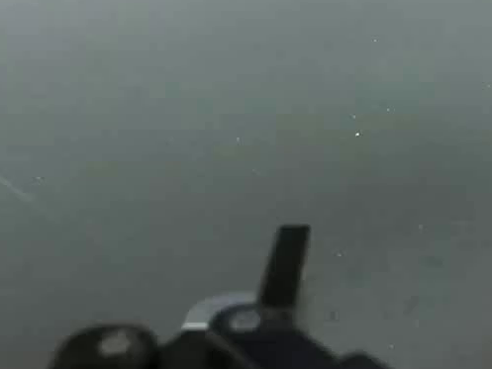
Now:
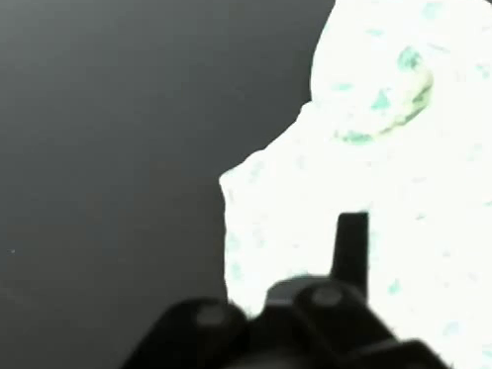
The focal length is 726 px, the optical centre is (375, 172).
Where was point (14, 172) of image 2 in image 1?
[36, 124]
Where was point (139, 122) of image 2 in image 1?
[120, 99]
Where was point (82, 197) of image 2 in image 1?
[81, 144]
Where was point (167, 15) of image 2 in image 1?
[141, 30]
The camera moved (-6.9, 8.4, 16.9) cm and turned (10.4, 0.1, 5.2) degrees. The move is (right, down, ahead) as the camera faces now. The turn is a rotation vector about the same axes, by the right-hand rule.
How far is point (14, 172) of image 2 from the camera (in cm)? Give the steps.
Same point in image 1: (36, 124)
Lens distortion: small
Corrected for the turn = (36, 124) rotated by (-10.4, -0.1, -5.2) degrees = (35, 287)
Shift in y = 287 - 172 = 115 px
Pixels from centre = 287 - 172 = 115 px
Depth = (focal length * move down - pixels from centre * move ahead) / shift = (726 * 8.4 - 115 * 16.9) / 115 = (6098.4 - 1943.5) / 115 = 4154.9 / 115 = 36.1 cm
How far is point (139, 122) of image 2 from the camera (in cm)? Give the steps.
Same point in image 1: (120, 99)
Lens distortion: small
Corrected for the turn = (120, 99) rotated by (-10.4, -0.1, -5.2) degrees = (119, 255)
Shift in y = 255 - 122 = 133 px
Pixels from centre = 255 - 172 = 83 px
Depth = (focal length * move down - pixels from centre * move ahead) / shift = (726 * 8.4 - 83 * 16.9) / 133 = (6098.4 - 1402.7) / 133 = 4695.7 / 133 = 35.3 cm
